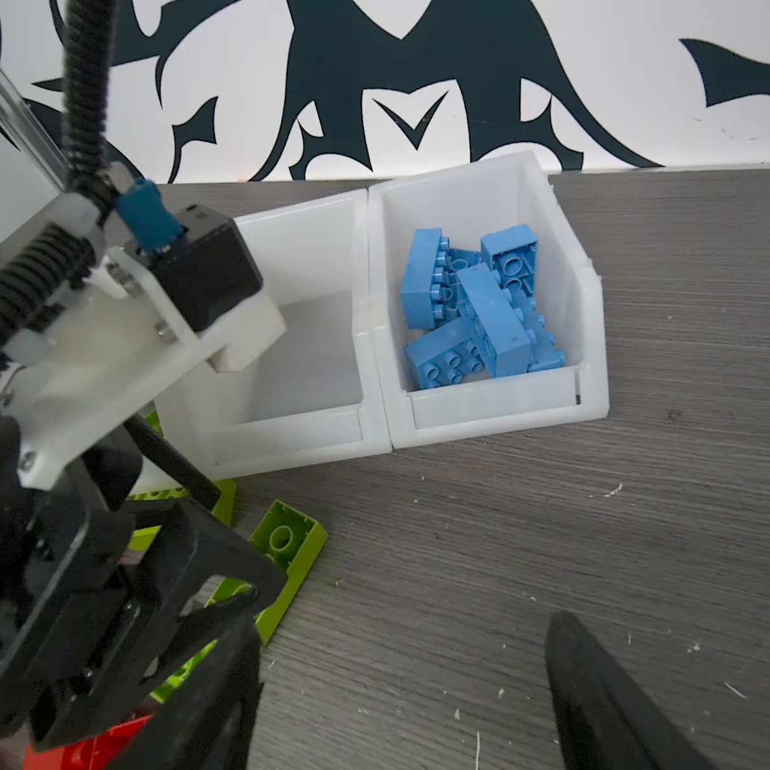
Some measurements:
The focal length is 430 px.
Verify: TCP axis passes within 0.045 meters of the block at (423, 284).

yes

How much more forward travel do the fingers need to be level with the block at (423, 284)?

21 centimeters

